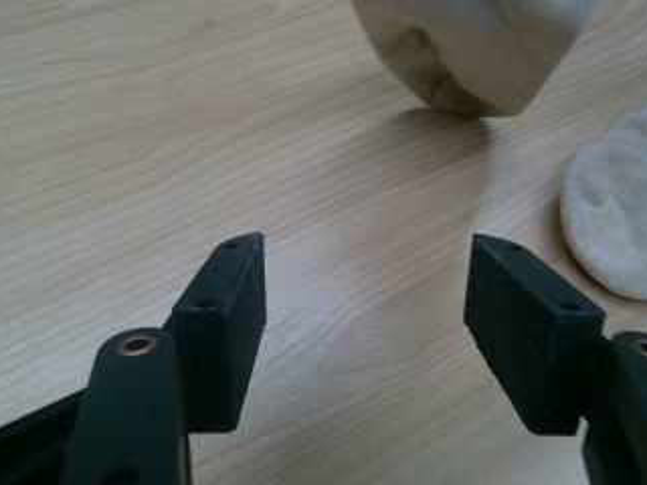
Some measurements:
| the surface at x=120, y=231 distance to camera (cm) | 17.5 |
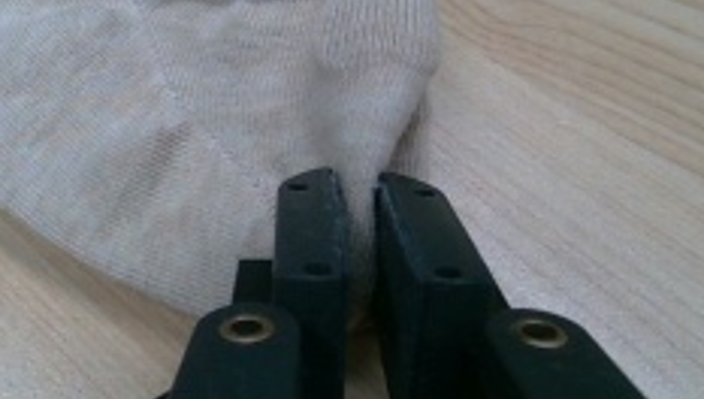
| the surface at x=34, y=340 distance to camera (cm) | 10.8 |
